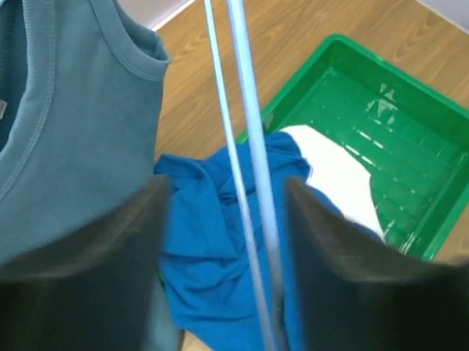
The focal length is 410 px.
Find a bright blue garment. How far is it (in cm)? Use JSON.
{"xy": [205, 266], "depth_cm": 41.8}
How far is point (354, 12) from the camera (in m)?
0.620
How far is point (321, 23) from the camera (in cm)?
61.4
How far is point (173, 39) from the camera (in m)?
0.615
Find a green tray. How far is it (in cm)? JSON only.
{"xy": [428, 153], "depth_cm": 52.1}
